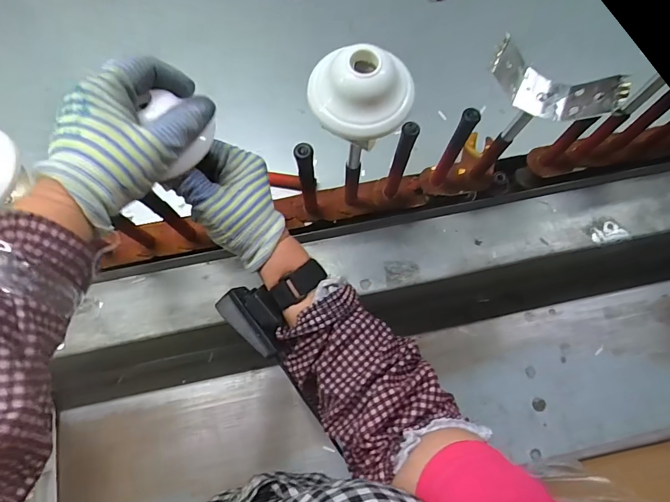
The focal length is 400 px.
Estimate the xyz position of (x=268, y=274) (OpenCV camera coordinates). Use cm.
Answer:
(-5.9, 2.0, 35.2)

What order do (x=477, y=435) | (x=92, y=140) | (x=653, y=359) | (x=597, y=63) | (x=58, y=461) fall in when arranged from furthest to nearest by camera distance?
(x=653, y=359)
(x=58, y=461)
(x=597, y=63)
(x=477, y=435)
(x=92, y=140)

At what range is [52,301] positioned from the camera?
24.4 cm

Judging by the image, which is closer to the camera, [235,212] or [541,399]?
[235,212]

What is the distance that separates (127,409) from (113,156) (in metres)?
0.530

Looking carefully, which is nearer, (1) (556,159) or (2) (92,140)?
(2) (92,140)

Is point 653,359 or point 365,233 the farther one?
point 653,359

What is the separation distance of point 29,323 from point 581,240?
581 millimetres

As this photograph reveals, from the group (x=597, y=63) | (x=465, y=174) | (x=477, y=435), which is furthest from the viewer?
(x=465, y=174)

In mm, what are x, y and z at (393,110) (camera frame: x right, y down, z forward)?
(45, -108, 309)

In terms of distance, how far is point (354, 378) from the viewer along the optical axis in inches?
12.93

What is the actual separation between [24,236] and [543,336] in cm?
68.9

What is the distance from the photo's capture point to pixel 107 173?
25.4 centimetres

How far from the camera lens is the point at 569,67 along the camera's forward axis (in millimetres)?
400

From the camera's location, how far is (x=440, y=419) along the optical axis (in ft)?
1.047

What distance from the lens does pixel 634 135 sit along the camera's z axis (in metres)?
0.523

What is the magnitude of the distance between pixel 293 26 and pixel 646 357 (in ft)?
2.932

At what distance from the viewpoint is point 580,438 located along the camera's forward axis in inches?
23.49

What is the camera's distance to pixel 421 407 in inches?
12.49

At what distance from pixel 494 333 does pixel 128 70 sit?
610 millimetres

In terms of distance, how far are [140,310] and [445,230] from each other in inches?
16.00

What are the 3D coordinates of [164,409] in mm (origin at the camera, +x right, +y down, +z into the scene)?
(-271, 252, 639)

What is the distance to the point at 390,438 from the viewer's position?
0.316 m
